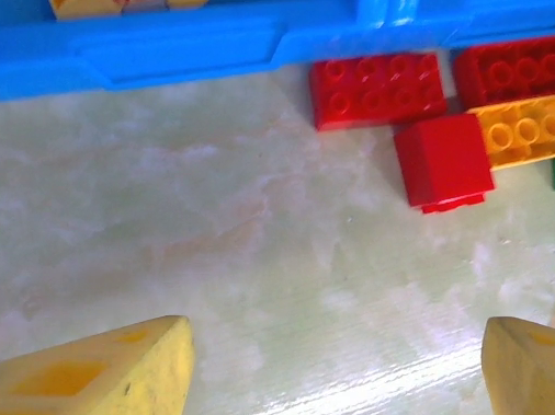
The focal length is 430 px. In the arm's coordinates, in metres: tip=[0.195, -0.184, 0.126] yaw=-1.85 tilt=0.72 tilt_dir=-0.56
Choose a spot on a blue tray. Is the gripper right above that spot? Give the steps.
Blue tray: pixel (147, 50)
Where the gripper would land: (280, 280)
Error right in the image: about -0.057 m
Error up in the image: about 0.086 m
Image right, in the arm's axes = (cos(yaw), sin(yaw)) = (cos(-1.85), sin(-1.85)) = (-0.276, -0.961)
Image up, in the arm's axes = (-sin(yaw), cos(yaw)) = (0.961, -0.276)
Move = error right * image right + error up * image up = -0.057 * (-0.276, -0.961) + 0.086 * (0.961, -0.276) = (0.098, 0.031) m
Goal = tip + move = (0.195, -0.184) + (0.098, 0.031) = (0.293, -0.153) m
Length of the move = sqrt(0.098^2 + 0.031^2) = 0.103 m
Lined up (within 0.02 m)? 0.103 >= 0.02, so no
